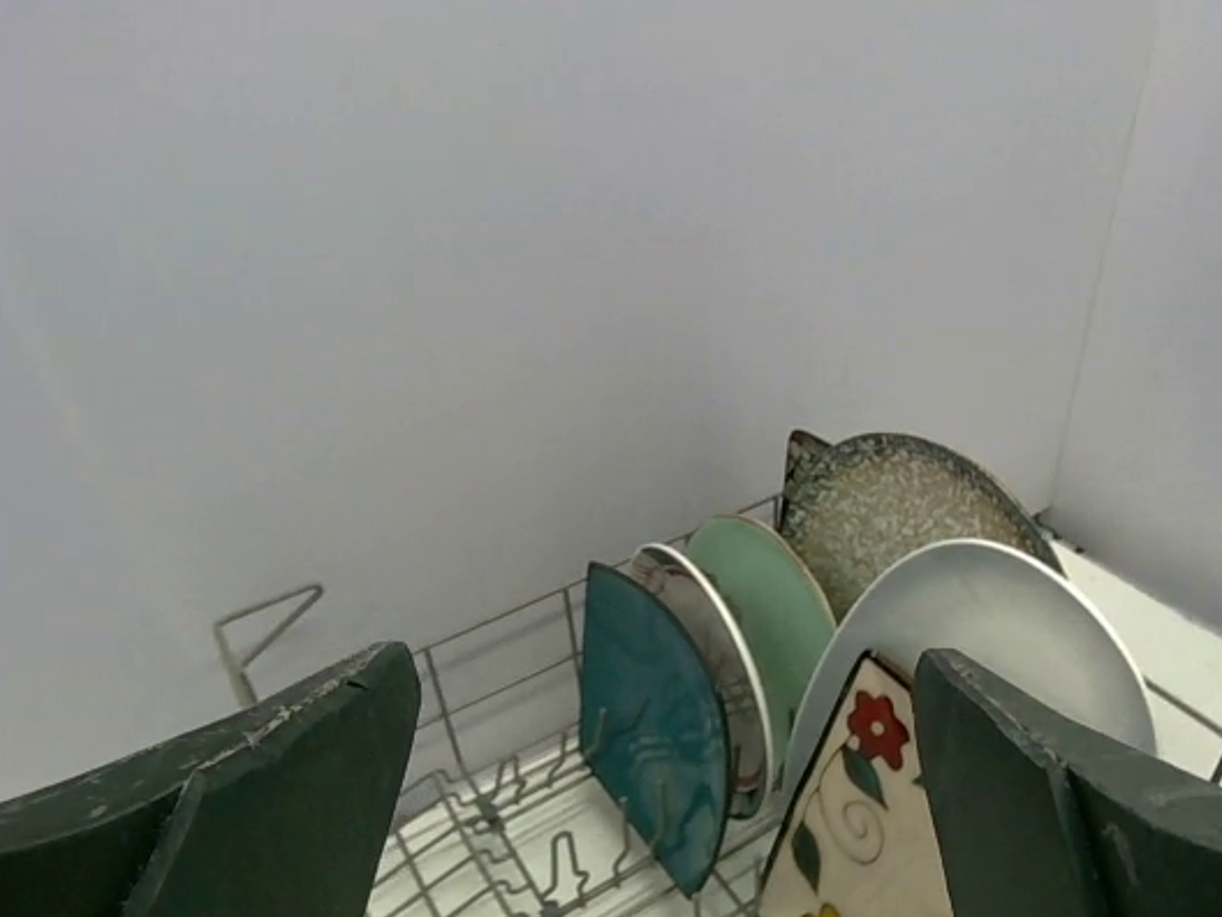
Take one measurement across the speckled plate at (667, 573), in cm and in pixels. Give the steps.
Physical size ≈ 17.3 cm
Edge pixels: (661, 545), (768, 794)
Size in pixels = √((768 − 661)² + (794 − 545)²) = 271 px
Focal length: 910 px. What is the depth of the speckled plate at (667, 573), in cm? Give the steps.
Depth = focal length × physical size / size in pixels = 910 × 17.3 / 271 = 58.1 cm
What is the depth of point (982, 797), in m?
0.11
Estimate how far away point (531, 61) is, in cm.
49.7
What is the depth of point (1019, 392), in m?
0.88
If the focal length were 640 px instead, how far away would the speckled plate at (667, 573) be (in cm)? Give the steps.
Depth = focal length × physical size / size in pixels = 640 × 17.3 / 271 = 40.9 cm
